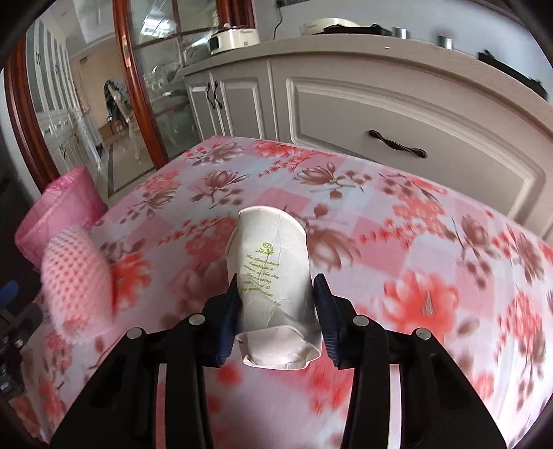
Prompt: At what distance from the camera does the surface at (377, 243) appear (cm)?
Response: 18.1

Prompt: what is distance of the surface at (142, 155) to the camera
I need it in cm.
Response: 217.9

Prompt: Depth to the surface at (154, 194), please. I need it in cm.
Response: 28.4

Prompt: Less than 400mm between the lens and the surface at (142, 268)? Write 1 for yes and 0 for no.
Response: 1

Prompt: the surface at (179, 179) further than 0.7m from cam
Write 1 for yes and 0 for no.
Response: 0

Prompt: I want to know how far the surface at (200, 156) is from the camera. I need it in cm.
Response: 35.0

